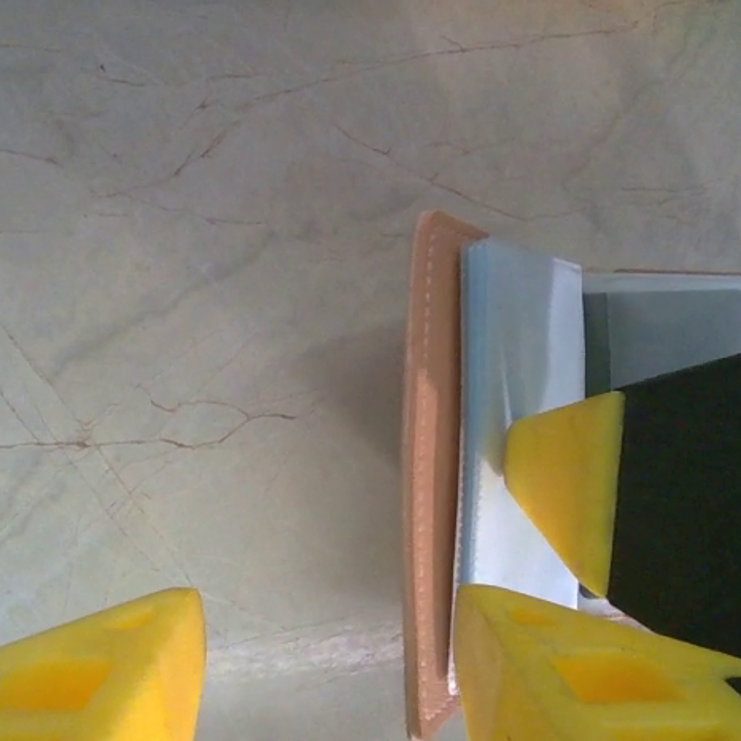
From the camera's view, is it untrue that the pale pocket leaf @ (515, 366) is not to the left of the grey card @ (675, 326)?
yes

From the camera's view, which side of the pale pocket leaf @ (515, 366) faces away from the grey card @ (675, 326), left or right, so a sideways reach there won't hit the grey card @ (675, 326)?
left

